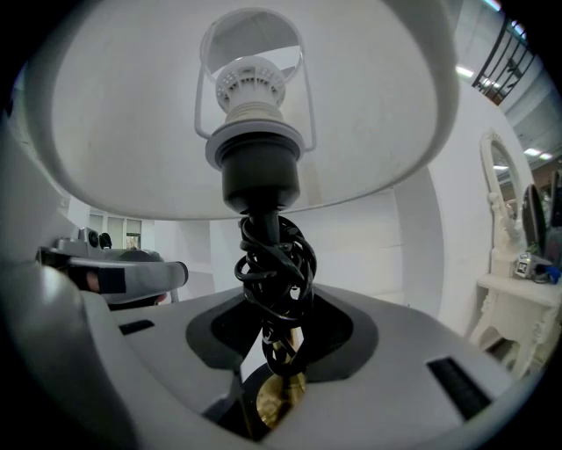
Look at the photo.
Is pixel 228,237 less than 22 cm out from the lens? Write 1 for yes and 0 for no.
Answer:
0
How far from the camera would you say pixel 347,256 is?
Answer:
approximately 55.0 cm
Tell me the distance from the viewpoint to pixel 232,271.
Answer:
approximately 51.1 cm
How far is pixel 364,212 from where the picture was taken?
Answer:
approximately 53.7 cm
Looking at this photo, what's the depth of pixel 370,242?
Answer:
approximately 52.0 cm
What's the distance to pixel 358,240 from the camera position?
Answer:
approximately 53.8 cm
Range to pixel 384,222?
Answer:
approximately 50.3 cm
